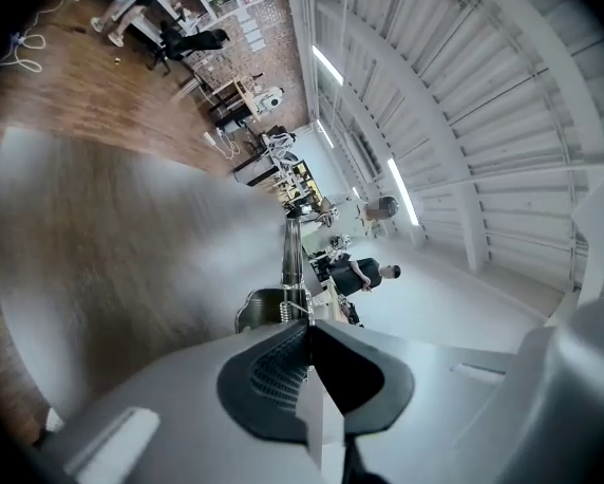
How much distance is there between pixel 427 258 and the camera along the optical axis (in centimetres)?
288.0

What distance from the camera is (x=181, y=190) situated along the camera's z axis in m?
0.303

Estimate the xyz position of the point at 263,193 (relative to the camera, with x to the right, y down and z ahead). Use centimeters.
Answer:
(-22.3, -27.7, 89.2)

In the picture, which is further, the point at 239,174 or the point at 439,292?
the point at 239,174

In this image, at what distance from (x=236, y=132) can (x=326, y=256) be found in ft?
12.841

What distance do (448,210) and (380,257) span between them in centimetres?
240.0

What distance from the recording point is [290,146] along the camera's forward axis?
222.4 cm

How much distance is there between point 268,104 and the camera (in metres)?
2.766

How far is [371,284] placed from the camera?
7.091ft

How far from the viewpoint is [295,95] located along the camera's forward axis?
4.032 m

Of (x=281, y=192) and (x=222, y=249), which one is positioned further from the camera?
(x=281, y=192)

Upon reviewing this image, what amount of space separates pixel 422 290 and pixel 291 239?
299.0 cm

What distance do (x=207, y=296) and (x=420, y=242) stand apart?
4.211 meters

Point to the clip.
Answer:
(289,258)

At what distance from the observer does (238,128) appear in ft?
9.857

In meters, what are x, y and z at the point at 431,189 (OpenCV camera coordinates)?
(2.345, -0.967, 2.331)

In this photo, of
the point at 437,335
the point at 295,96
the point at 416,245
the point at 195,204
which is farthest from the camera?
the point at 295,96

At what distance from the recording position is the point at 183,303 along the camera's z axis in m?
0.218
